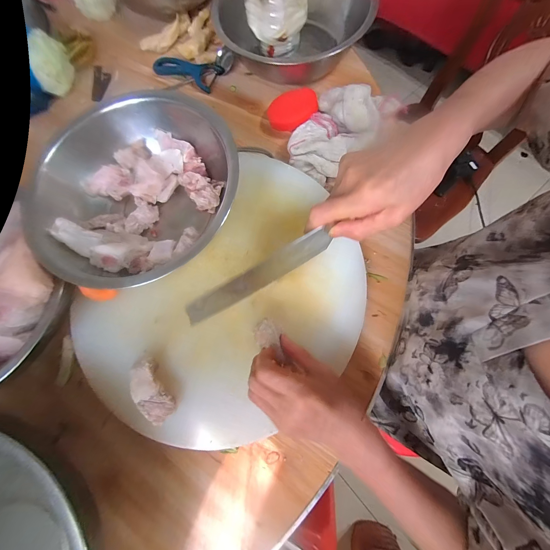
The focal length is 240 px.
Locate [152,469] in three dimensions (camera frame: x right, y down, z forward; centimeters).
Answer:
(-16.0, 25.5, 32.1)

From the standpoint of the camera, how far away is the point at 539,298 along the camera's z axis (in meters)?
0.177

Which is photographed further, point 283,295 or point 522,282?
point 283,295

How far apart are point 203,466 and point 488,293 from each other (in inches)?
14.87

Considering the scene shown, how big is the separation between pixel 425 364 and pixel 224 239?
29.8cm

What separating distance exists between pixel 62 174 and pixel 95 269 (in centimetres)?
15.6

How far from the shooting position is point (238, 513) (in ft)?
1.000

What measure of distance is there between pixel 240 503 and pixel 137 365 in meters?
0.217

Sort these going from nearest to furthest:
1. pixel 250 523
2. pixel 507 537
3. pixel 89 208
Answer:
1. pixel 507 537
2. pixel 250 523
3. pixel 89 208

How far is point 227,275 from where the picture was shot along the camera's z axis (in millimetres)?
349

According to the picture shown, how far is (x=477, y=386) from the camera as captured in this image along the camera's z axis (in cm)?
19.8

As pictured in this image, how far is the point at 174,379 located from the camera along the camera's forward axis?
31.5 centimetres

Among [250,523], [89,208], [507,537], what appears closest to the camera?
[507,537]

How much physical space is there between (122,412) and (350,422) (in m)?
0.280

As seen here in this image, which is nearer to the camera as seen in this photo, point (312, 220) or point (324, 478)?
point (312, 220)

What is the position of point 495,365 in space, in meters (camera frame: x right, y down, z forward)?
(0.169, 0.070, 0.188)

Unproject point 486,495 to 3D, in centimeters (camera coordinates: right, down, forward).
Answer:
(18.5, 19.3, 21.4)

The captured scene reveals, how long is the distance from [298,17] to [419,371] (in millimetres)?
598

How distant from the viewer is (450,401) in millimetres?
219

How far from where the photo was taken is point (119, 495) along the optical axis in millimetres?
316

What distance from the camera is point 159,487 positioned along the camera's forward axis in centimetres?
31.7

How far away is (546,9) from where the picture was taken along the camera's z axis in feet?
1.727

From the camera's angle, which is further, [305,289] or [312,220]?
[305,289]
